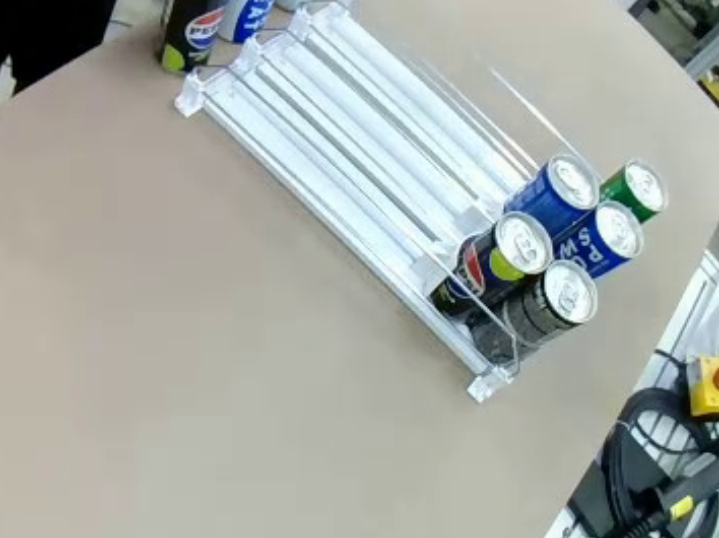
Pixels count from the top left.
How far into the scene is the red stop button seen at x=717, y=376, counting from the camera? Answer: 885 millimeters
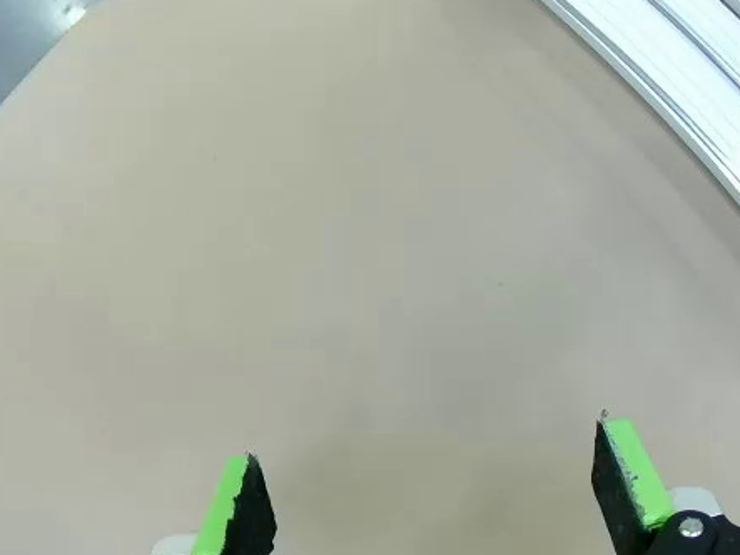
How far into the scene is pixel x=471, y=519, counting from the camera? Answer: 237 millimeters
